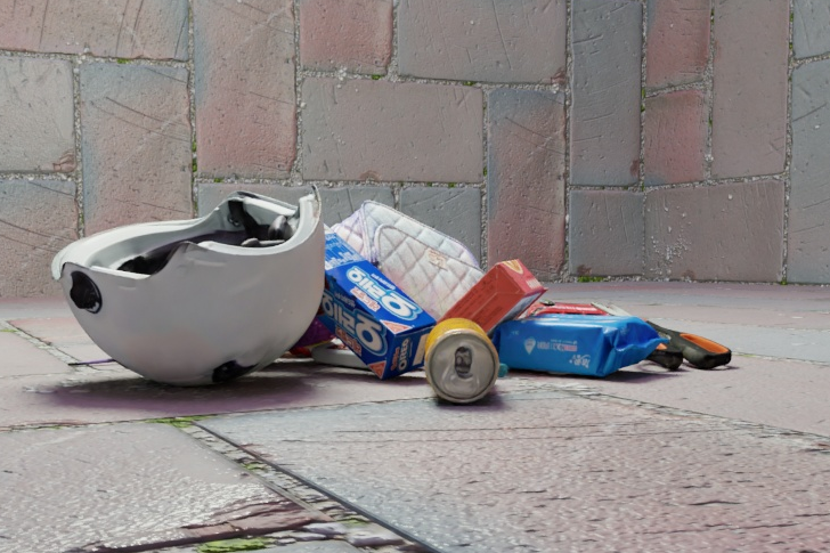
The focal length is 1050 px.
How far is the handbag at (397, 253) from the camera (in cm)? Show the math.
Edge pixels: (360, 206), (465, 294)
Physical span parallel to the image plane ≈ 14.9 cm
Apparent span = √((465 - 360)² + (294 - 206)²) = 137 px
Depth = focal length × physical span / apparent span = 1050 × 14.9 / 137 = 114.2 cm
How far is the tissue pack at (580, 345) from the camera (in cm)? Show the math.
Edge pixels: (492, 336), (667, 340)
Physical span parallel to the image plane ≈ 16.8 cm
Apparent span = √((667 - 492)² + (340 - 336)²) = 175 px
Depth = focal length × physical span / apparent span = 1050 × 16.8 / 175 = 100.8 cm
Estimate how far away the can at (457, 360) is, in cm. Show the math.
Edge pixels: (461, 317), (461, 404)
Physical span parallel to the image plane ≈ 7.2 cm
Apparent span = 404 - 317 = 87 px
Depth = focal length × physical span / apparent span = 1050 × 7.2 / 87 = 86.9 cm
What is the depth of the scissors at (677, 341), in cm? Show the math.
Edge pixels: (594, 305), (731, 355)
Physical span parallel to the image plane ≈ 15.4 cm
Apparent span = √((731 - 594)² + (355 - 305)²) = 146 px
Depth = focal length × physical span / apparent span = 1050 × 15.4 / 146 = 110.8 cm
